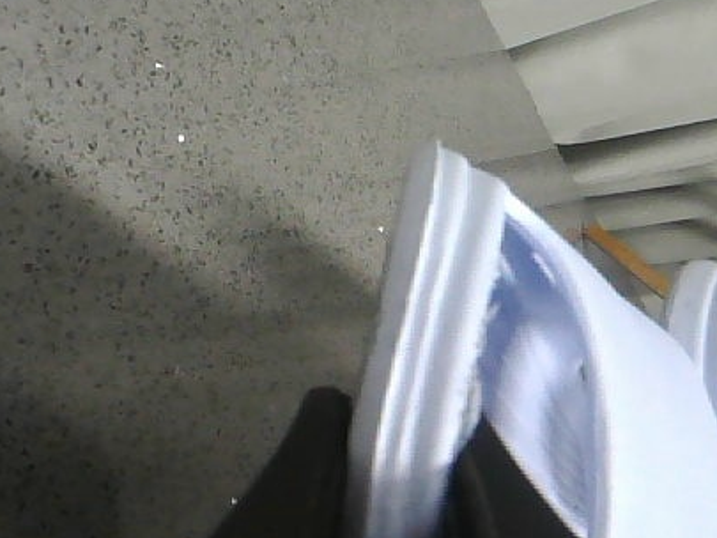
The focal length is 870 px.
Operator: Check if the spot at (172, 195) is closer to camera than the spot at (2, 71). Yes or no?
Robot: No
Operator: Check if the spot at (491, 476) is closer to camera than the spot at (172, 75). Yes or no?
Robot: Yes
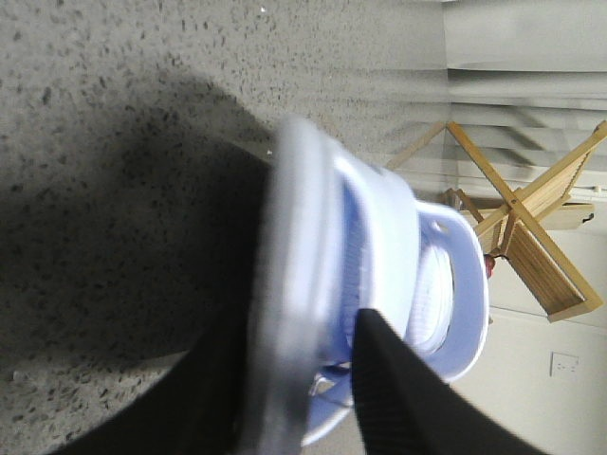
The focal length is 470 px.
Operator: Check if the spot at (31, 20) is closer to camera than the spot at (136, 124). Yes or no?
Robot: Yes
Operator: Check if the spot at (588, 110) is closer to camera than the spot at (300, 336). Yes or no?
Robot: No
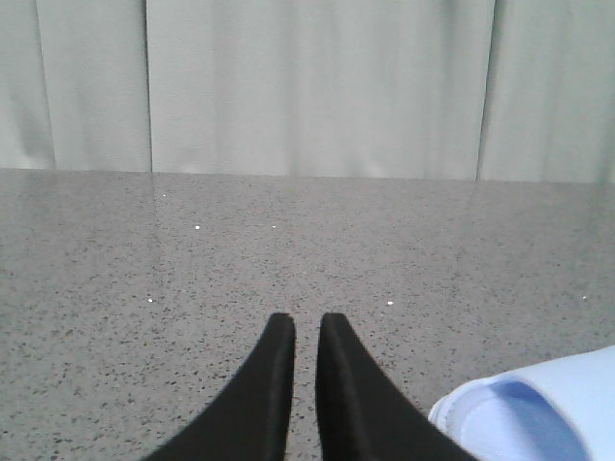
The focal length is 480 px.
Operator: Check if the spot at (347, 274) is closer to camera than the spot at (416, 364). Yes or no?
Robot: No
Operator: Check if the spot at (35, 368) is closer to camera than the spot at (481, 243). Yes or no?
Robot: Yes
